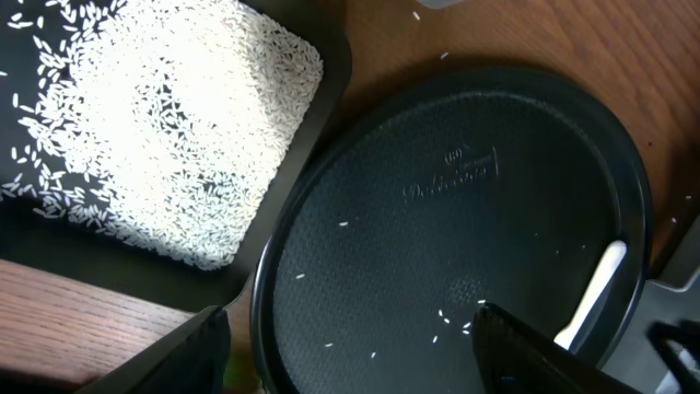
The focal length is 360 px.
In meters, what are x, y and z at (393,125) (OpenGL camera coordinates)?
(0.028, 0.050, -0.248)

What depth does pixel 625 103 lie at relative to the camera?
30.1 centimetres

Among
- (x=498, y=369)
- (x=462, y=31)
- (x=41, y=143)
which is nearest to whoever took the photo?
(x=498, y=369)

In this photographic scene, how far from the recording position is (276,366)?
0.275m

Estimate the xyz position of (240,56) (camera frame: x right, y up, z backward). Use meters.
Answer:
(-0.068, 0.085, -0.213)

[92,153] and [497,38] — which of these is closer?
[92,153]

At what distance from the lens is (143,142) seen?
211 millimetres

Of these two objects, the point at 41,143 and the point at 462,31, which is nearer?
the point at 41,143

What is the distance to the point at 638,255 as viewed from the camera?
0.338 meters

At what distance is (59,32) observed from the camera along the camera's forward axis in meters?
0.189

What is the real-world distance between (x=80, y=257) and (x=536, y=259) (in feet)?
1.122

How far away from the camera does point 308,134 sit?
23.1 cm

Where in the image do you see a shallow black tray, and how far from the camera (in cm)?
[132,268], 21.3 cm

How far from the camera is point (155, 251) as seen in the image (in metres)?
0.228

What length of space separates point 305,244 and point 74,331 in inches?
6.43

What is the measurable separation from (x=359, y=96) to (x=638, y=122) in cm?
25.6

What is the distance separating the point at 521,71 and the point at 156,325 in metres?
0.318

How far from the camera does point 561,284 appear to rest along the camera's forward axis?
1.090 feet
